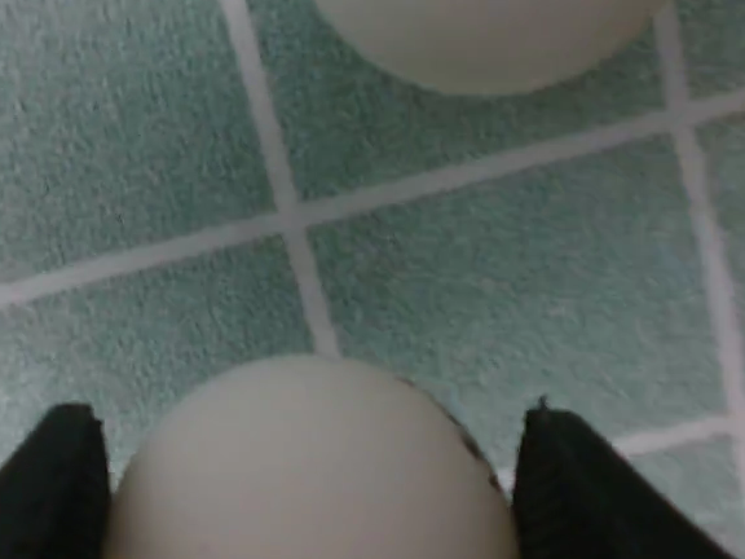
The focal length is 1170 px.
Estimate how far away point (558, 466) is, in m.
0.101
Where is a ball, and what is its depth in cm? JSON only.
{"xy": [312, 531], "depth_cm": 9.5}
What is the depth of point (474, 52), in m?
0.104
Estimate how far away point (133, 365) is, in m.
0.139
